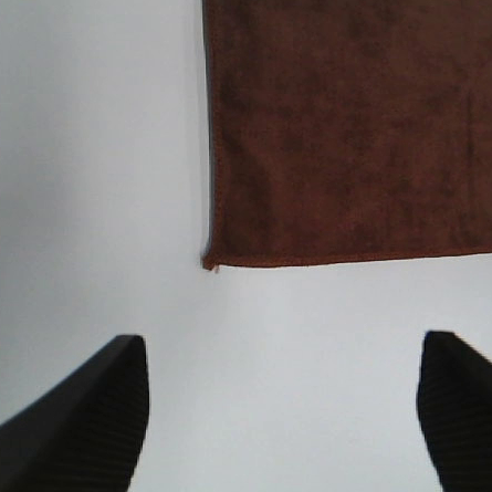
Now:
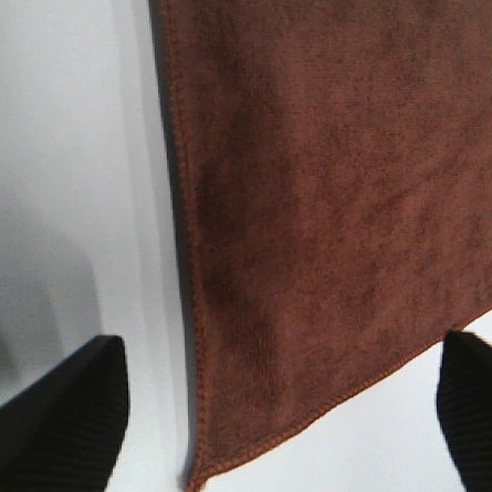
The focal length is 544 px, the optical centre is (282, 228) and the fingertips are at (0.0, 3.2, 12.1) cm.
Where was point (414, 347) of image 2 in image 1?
[389, 250]
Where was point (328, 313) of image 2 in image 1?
[311, 191]
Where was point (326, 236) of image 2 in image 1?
[310, 139]
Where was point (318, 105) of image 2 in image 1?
[303, 56]
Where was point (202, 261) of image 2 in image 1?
[223, 123]
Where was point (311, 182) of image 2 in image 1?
[297, 101]
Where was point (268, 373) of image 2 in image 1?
[264, 211]
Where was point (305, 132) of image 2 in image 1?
[294, 68]
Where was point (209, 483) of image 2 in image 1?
[221, 268]
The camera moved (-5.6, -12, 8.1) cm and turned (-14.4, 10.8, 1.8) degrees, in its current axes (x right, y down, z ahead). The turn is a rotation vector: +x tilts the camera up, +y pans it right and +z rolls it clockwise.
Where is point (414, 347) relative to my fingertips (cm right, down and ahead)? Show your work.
Same point in image 1: (389, 250)
Lens distortion: small
Without the rotation = (389, 250) rotated by (14.4, -10.8, -1.8) degrees = (284, 110)
Shift in y = 110 − 347 = -237 px
Pixels from centre = 110 − 228 = -118 px
Depth = (focal length × move down − pixels from centre × move ahead) ÷ shift = (544 × (-12) − (-118) × 8.1) ÷ (-237) = (-6528 − (-955.8)) ÷ (-237) = -5572.2 ÷ (-237) = 23.5 cm
Right of the camera = (x − centre x) × depth ÷ focal length = (414 − 282) × 23.5 ÷ 544 = 5.7 cm
Down from the camera = (y − centre y) × depth ÷ focal length = (347 − 228) × 23.5 ÷ 544 = 5.1 cm
From the fingertips = (right, down, depth) − fingertips = (5.7, 5.1, 23.5) − (0.0, 3.2, 12.1) = (5.7, 1.9, 11.4) cm
Is that point where the fingertips would close? no
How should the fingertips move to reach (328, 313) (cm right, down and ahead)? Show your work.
Same point in image 1: (311, 191)
Lens distortion: small
Without the rotation = (311, 191) rotated by (14.4, -10.8, -1.8) degrees = (203, 48)
Shift in y = 48 − 313 = -265 px
Pixels from centre = 48 − 228 = -180 px
Depth = (focal length × move down − pixels from centre × move ahead) ÷ shift = (544 × (-12) − (-180) × 8.1) ÷ (-265) = (-6528 − (-1458)) ÷ (-265) = -5070 ÷ (-265) = 19.1 cm
Right of the camera = (x − centre x) × depth ÷ focal length = (328 − 282) × 19.1 ÷ 544 = 1.6 cm
Down from the camera = (y − centre y) × depth ÷ focal length = (313 − 228) × 19.1 ÷ 544 = 3.0 cm
From the fingertips = (right, down, depth) − fingertips = (1.6, 3.0, 19.1) − (0.0, 3.2, 12.1) = (1.6, -0.2, 7.0) cm
Is that point where the fingertips would close? no
